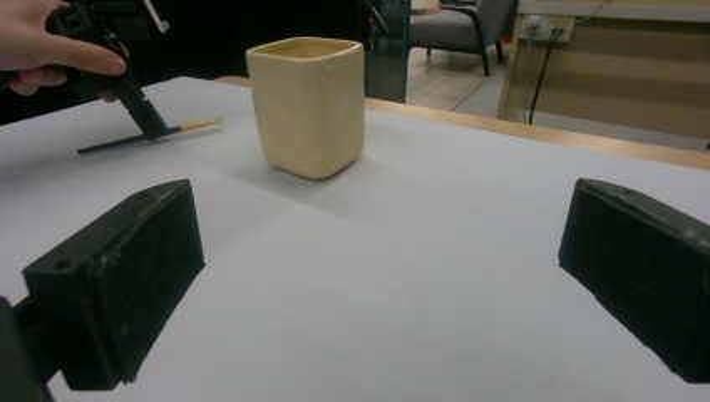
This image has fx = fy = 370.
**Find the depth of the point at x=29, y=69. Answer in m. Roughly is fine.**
0.33

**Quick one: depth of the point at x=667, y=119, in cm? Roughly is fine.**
130

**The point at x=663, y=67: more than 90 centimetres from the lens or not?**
Yep.

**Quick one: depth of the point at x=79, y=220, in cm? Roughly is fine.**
30

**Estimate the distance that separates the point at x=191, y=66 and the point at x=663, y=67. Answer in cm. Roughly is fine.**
149

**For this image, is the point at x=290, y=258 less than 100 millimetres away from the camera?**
Nope.

